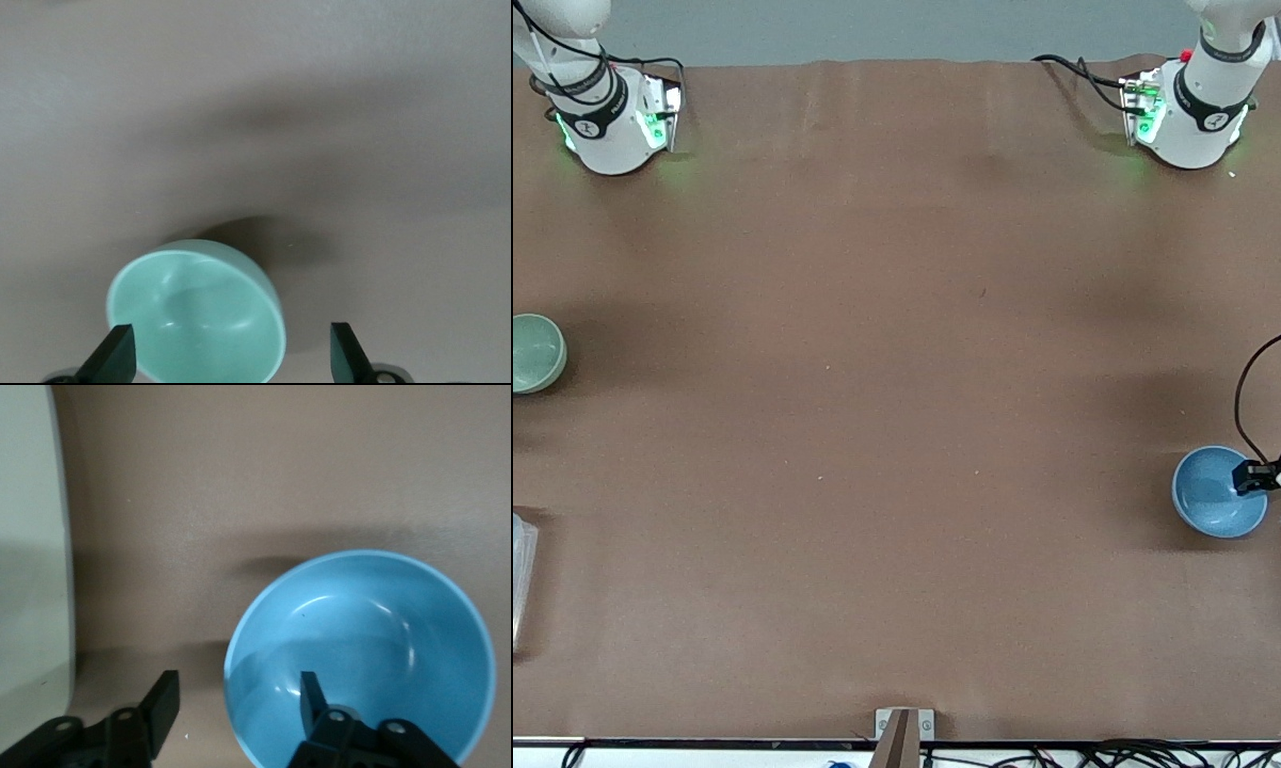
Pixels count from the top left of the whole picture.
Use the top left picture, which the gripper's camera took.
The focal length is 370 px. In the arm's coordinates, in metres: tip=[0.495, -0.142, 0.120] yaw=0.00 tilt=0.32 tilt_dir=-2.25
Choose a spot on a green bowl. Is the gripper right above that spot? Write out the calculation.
Green bowl: pixel (197, 315)
Going straight down, the gripper lands at: (275, 218)
Offset right in the image ≈ -0.065 m
Offset up in the image ≈ -0.092 m
Image right, in the arm's axes = (cos(yaw), sin(yaw)) = (cos(0.00), sin(0.00)) = (1.000, 0.000)
Image up, in the arm's axes = (-sin(yaw), cos(yaw)) = (0.000, 1.000)
Move = offset right × image right + offset up × image up = -0.065 × (1.000, 0.000) + (-0.092) × (0.000, 1.000) = (-0.065, -0.092) m
Target = tip + move = (0.495, -0.142) + (-0.065, -0.092) = (0.430, -0.234) m
Distance to move = √((-0.065)² + (-0.092)²) = 0.113 m
Lined up (within 0.02 m)? 0.113 ≥ 0.02, so no
